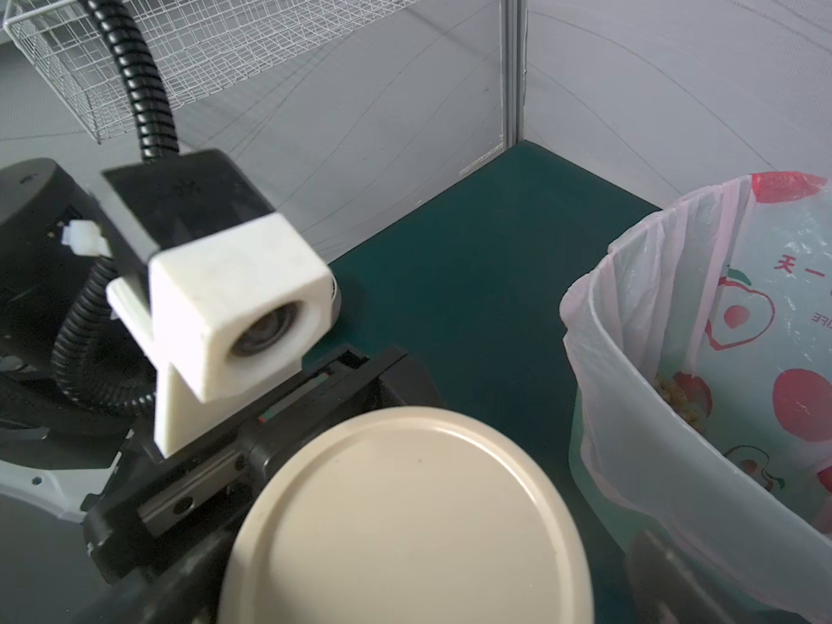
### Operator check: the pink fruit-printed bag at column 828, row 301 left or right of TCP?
Right

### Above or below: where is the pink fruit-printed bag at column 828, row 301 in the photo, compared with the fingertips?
Above

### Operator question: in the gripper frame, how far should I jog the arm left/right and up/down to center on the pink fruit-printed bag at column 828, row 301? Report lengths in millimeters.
284 mm to the right, 23 mm down

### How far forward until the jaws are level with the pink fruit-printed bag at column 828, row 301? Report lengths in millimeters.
Approximately 202 mm

